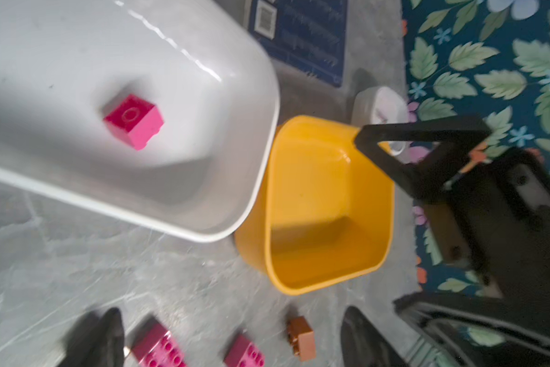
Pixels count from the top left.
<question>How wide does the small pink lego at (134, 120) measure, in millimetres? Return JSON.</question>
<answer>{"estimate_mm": 35}</answer>
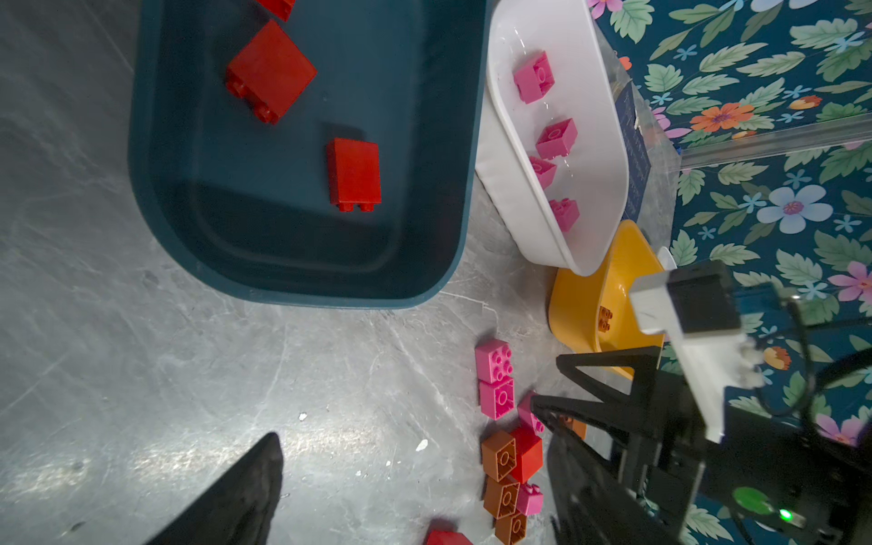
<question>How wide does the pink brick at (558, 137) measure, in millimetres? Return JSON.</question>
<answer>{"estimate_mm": 47}</answer>
